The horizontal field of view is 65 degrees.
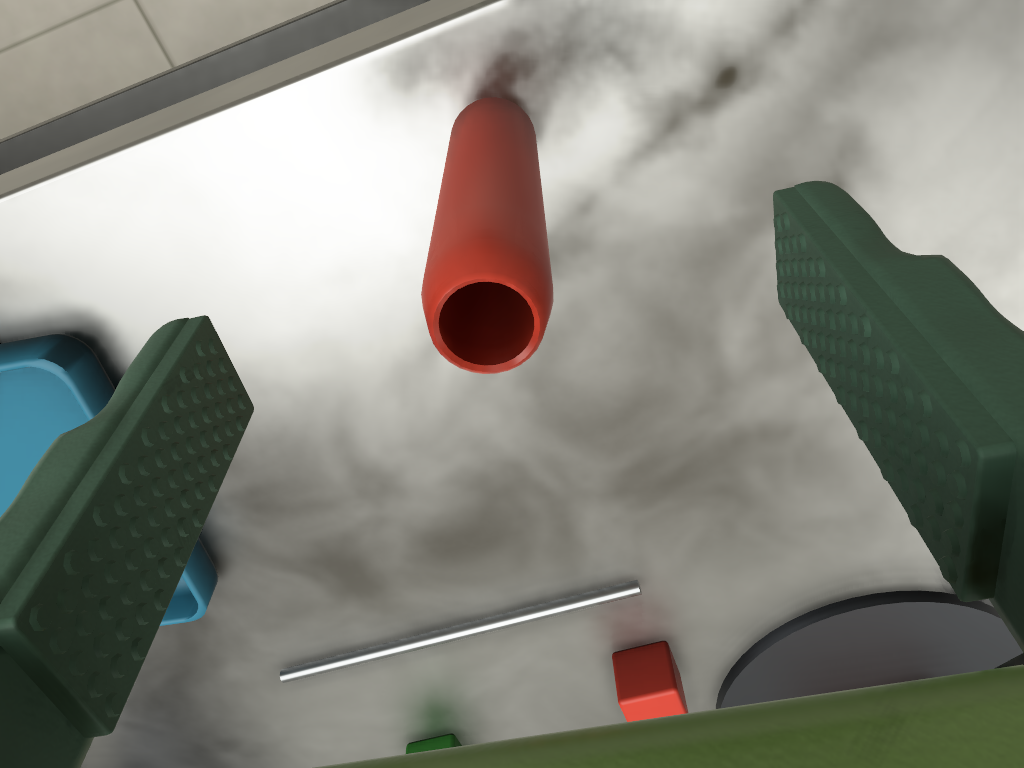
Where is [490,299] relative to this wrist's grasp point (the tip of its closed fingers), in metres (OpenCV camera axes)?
(-0.001, -0.004, 0.021)

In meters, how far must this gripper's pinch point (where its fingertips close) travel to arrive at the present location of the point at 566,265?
0.105

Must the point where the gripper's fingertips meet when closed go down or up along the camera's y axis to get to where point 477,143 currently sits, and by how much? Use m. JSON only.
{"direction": "up", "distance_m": 0.041}

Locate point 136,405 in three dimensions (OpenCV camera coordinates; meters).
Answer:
(-0.057, 0.003, 0.122)

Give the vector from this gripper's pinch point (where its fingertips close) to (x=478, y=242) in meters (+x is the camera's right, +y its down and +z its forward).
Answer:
(-0.002, -0.010, -0.008)

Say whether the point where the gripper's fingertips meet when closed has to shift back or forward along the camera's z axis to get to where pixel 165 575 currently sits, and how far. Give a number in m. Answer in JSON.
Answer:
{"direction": "back", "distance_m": 0.030}

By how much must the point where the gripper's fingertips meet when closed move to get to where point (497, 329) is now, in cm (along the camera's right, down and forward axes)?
(0.1, 0.3, 1.0)

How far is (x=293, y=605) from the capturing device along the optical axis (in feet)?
1.078

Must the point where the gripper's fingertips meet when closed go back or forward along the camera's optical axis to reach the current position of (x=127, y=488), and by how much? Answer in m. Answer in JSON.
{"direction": "back", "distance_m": 0.034}

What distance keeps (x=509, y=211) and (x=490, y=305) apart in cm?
2.2

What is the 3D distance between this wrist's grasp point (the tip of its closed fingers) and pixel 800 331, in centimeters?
5.3

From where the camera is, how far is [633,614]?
0.333 metres

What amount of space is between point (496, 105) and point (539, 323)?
9.8 centimetres

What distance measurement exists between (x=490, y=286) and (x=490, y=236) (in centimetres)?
3.3

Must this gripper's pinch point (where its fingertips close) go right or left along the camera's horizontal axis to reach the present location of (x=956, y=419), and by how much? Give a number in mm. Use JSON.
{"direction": "right", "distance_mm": 48}

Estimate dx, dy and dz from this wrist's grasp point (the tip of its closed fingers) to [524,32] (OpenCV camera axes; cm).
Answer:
(0.7, -7.8, 6.3)

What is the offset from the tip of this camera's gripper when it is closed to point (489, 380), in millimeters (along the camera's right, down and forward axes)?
(-4, 13, 123)

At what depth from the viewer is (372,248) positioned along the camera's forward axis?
24.2 cm

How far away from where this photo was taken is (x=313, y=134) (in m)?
0.223

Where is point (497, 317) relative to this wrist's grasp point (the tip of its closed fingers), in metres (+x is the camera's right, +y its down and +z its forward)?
(0.001, 0.001, 0.014)
